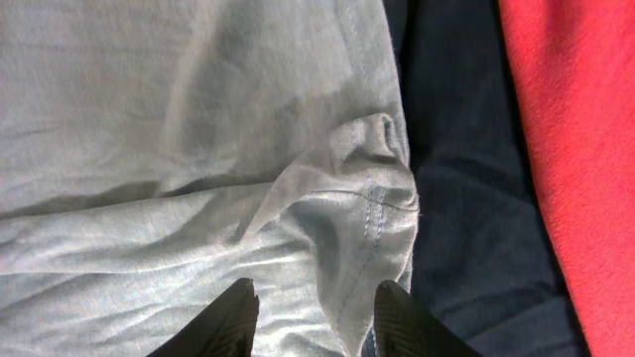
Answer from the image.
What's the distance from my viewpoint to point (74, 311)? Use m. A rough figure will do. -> 0.18 m
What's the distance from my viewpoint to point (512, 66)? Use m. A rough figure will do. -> 0.11 m
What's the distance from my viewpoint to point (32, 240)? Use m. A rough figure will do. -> 0.17 m
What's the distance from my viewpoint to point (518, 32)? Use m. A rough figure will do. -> 0.11 m
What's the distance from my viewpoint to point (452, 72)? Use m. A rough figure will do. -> 0.12 m
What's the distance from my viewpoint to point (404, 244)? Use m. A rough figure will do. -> 0.12 m
